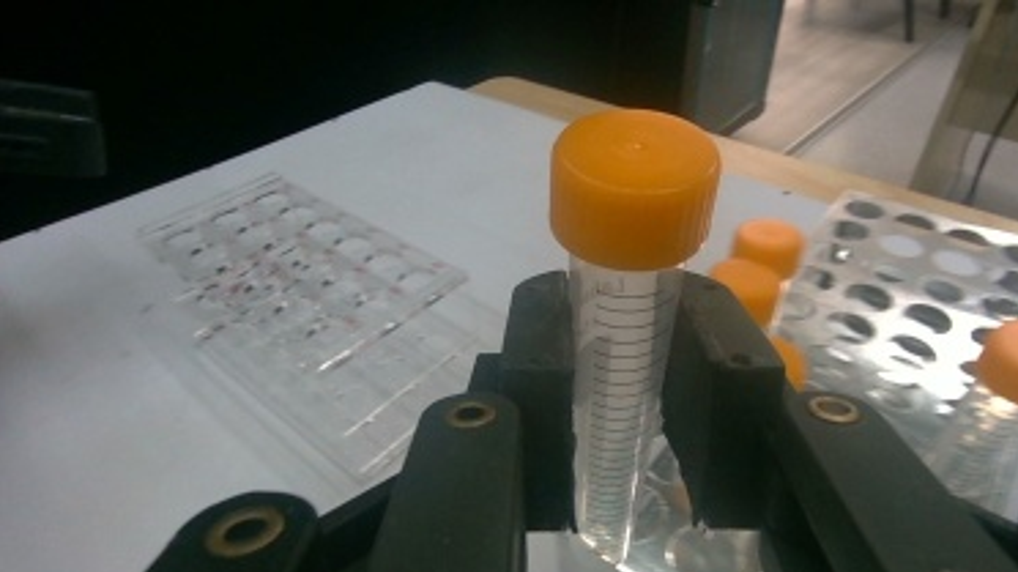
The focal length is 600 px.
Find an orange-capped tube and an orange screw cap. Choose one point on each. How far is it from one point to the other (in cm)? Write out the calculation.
Orange-capped tube: pixel (633, 157), depth ≈ 6.5 cm
Orange screw cap: pixel (770, 239), depth ≈ 17.8 cm
Gap in the image plane ≈ 5.3 cm
Depth gap = 17.8 - 6.5 = 11.3 cm
Straight-line distance = √(gap in the image plane² + depth gap²) = √(5.3² + 11.3²) = 12.5 cm
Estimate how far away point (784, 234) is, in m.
0.181
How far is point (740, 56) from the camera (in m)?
1.806
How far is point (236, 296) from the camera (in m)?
0.258
